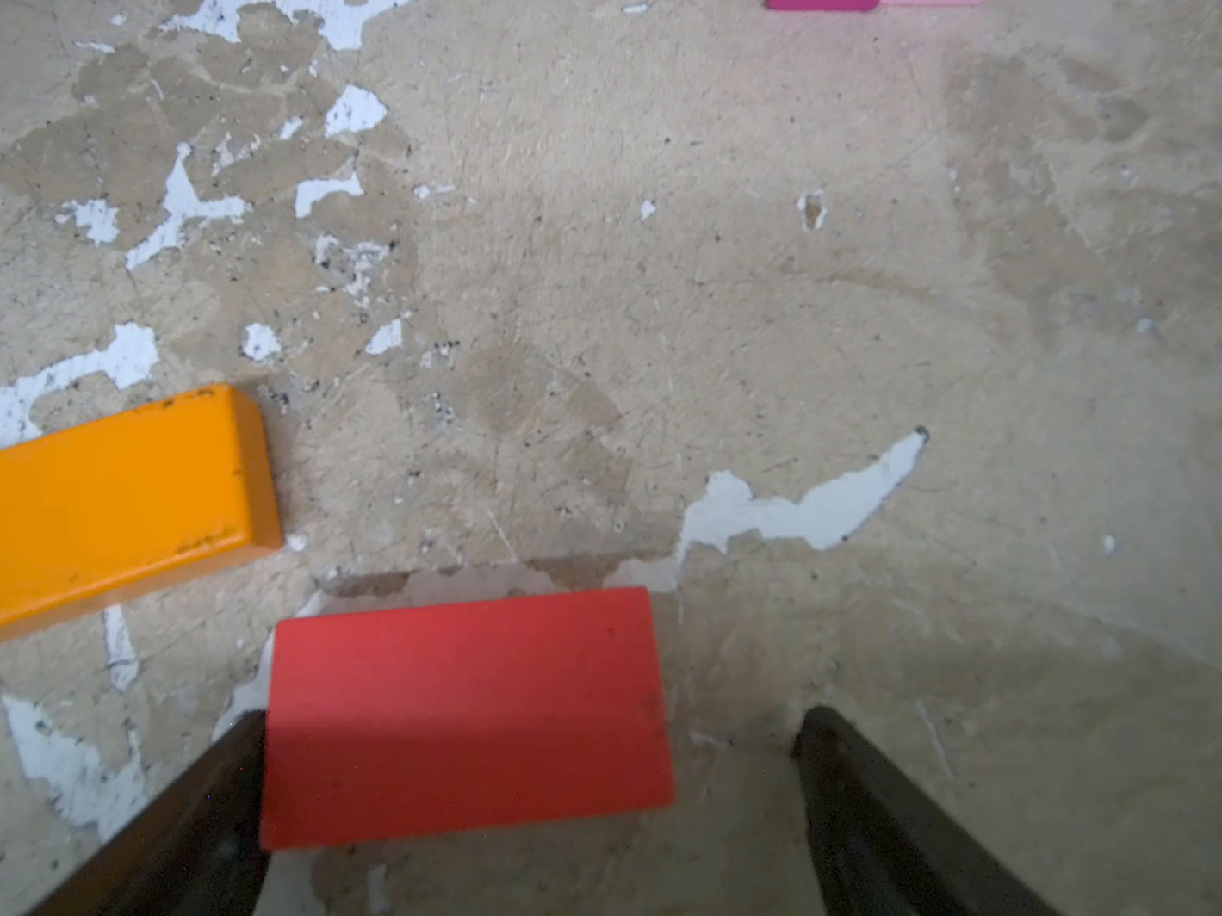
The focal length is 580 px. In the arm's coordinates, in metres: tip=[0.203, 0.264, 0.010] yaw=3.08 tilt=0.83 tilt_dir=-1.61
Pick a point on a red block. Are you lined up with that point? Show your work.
Red block: pixel (454, 716)
Going straight down, the gripper lands at: (529, 747)
Gap right in the image ≈ -0.011 m
Gap up in the image ≈ 0.005 m
Image right, in the arm's axes = (cos(yaw), sin(yaw)) = (cos(3.08), sin(3.08)) = (-0.998, 0.062)
Image up, in the arm's axes = (-sin(yaw), cos(yaw)) = (-0.062, -0.998)
Move = gap right * image right + gap up * image up = -0.011 * (-0.998, 0.062) + 0.005 * (-0.062, -0.998) = (0.011, -0.006) m
Target = tip + move = (0.203, 0.264) + (0.011, -0.006) = (0.214, 0.258) m
Length of the move = sqrt(0.011^2 + (-0.006)^2) = 0.013 m
Lined up (within 0.02 m)? 0.013 < 0.02, so yes
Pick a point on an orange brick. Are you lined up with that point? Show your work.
Orange brick: pixel (69, 522)
Going straight down, the gripper lands at: (529, 747)
Gap right in the image ≈ -0.075 m
Gap up in the image ≈ 0.032 m
Image right, in the arm's axes = (cos(yaw), sin(yaw)) = (cos(3.08), sin(3.08)) = (-0.998, 0.062)
Image up, in the arm's axes = (-sin(yaw), cos(yaw)) = (-0.062, -0.998)
Move = gap right * image right + gap up * image up = -0.075 * (-0.998, 0.062) + 0.032 * (-0.062, -0.998) = (0.073, -0.037) m
Target = tip + move = (0.203, 0.264) + (0.073, -0.037) = (0.276, 0.227) m
Length of the move = sqrt(0.073^2 + (-0.037)^2) = 0.082 m
Lined up (within 0.02 m)? 0.082 >= 0.02, so no
